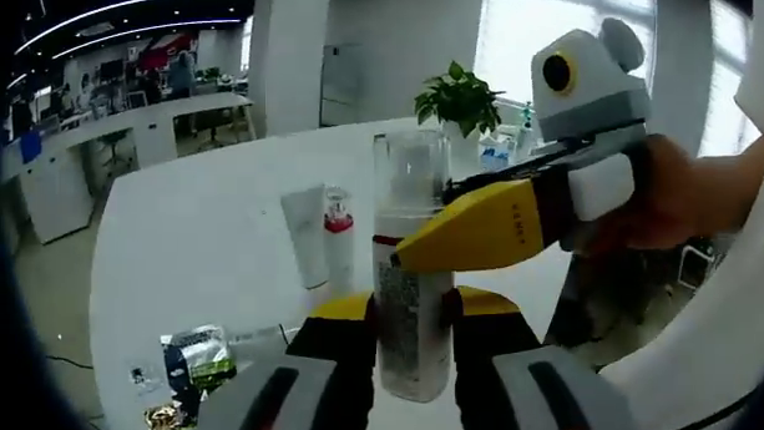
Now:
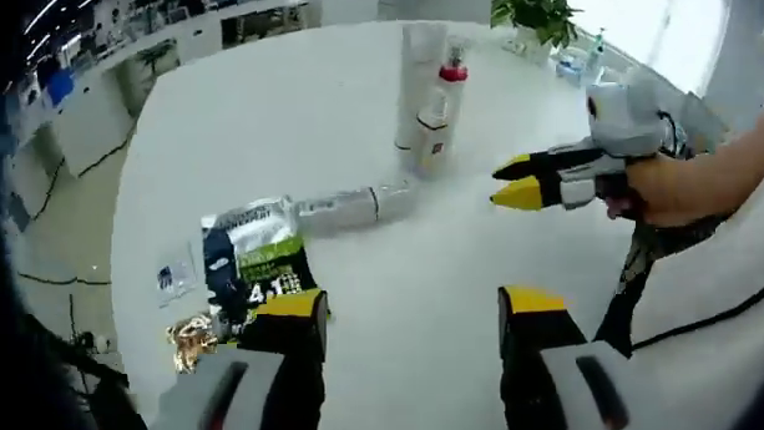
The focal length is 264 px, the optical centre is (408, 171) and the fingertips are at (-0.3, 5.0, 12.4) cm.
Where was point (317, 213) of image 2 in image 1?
[239, 344]
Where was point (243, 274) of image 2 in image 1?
[195, 382]
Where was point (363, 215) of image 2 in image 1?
[273, 345]
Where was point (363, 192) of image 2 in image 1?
[274, 329]
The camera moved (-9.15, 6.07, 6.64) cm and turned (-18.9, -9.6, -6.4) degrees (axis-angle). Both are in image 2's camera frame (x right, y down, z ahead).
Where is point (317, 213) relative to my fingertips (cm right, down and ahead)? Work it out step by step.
Same point in image 1: (239, 344)
Lens distortion: too large to triangulate
Estimated depth: about 24.7 cm
Right of the camera: about -9.0 cm
Down from the camera: about 4.2 cm
Offset = (right, down, depth) - fingertips = (-9.0, 4.2, 24.7) - (-0.3, 5.0, 12.4) = (-8.7, -0.8, 12.3) cm
Would the fingertips close on that exact spot? no
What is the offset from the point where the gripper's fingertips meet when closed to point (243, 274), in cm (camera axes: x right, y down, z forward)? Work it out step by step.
Same point in image 1: (195, 382)
Lens distortion: too large to triangulate
Estimated depth: about 20.4 cm
Right of the camera: about -15.9 cm
Down from the camera: about 10.0 cm
Offset = (right, down, depth) - fingertips = (-15.9, 10.0, 20.4) - (-0.3, 5.0, 12.4) = (-15.6, 5.0, 8.0) cm
Would the fingertips close on that exact spot? no
